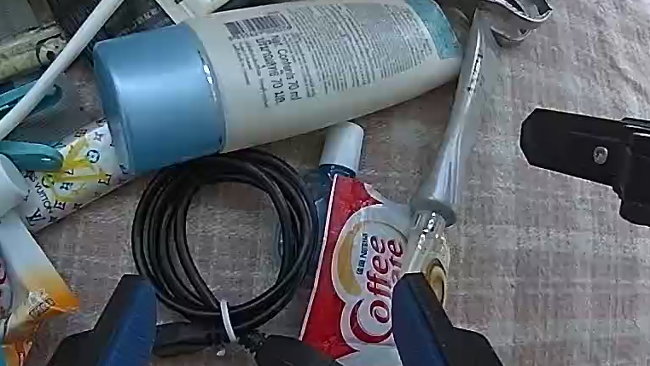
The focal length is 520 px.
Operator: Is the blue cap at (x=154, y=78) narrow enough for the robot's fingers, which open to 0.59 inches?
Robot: no
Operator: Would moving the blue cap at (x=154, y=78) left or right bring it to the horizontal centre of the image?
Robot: right
